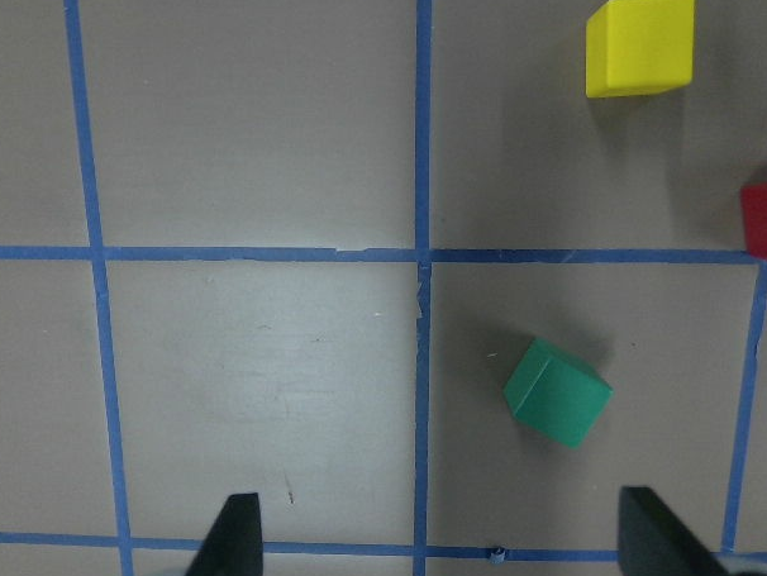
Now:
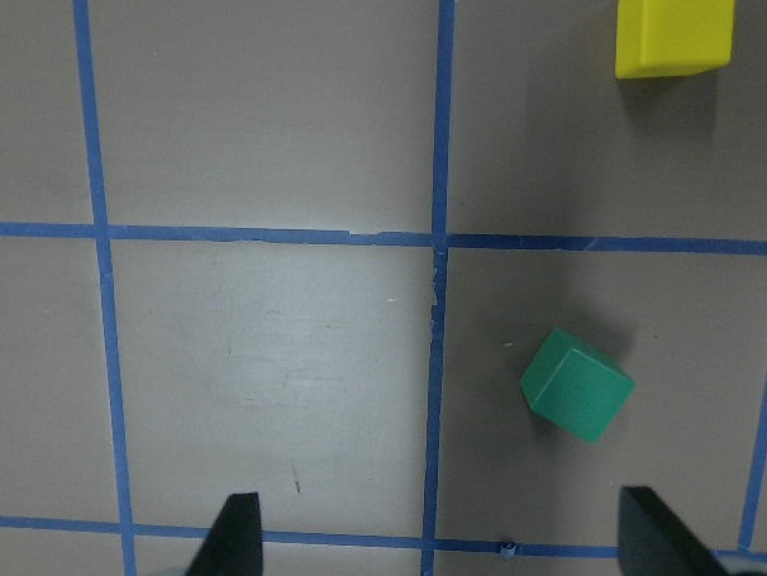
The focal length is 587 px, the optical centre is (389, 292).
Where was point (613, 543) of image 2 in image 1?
[602, 546]
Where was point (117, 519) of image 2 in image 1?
[114, 533]
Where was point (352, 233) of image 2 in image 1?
[339, 250]
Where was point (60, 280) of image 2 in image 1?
[57, 301]
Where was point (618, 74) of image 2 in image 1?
[588, 93]
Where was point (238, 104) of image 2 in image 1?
[227, 129]
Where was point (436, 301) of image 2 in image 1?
[421, 315]
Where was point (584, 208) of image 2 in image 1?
[560, 222]
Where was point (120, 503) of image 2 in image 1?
[118, 517]
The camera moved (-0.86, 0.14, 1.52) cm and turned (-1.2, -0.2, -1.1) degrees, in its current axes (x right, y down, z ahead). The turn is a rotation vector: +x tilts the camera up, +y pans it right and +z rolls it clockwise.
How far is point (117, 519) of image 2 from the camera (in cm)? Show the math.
Same point in image 1: (114, 533)
Lens distortion: small
With the camera's turn undone = (114, 533) rotated by (1.2, 0.2, 1.1) degrees = (114, 513)
Parallax in y = 513 - 519 = -6 px, too small to triangulate
Depth by eye ≈ 46.7 cm
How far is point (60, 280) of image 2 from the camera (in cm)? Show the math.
Same point in image 1: (57, 301)
Lens distortion: small
With the camera's turn undone = (57, 301) rotated by (1.2, 0.2, 1.1) degrees = (60, 282)
Parallax in y = 282 - 280 = 2 px, too small to triangulate
Depth by eye ≈ 42.5 cm
